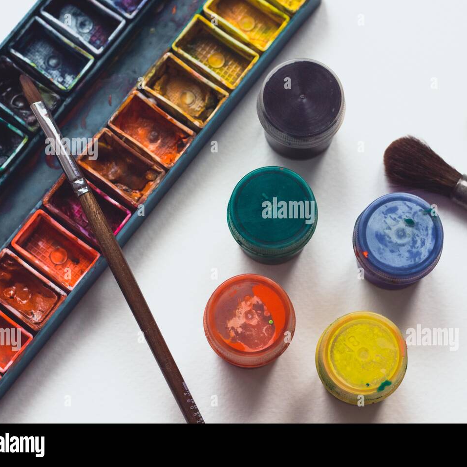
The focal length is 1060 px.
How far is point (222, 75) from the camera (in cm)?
44.1
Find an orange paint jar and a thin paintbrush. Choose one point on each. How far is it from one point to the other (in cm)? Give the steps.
Orange paint jar: at (249, 321), depth ≈ 41.6 cm
Thin paintbrush: at (114, 255), depth ≈ 40.3 cm
Offset across the image ≈ 5.8 cm
Depth offset = 41.6 − 40.3 = 1.3 cm
Straight-line distance = √(offset across the image² + depth offset²) = √(5.8² + 1.3²) = 5.9 cm
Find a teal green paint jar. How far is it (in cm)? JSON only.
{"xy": [272, 215], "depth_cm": 41.6}
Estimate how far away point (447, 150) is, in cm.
44.7
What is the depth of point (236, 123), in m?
0.45
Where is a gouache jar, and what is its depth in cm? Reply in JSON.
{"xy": [300, 108], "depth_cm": 42.0}
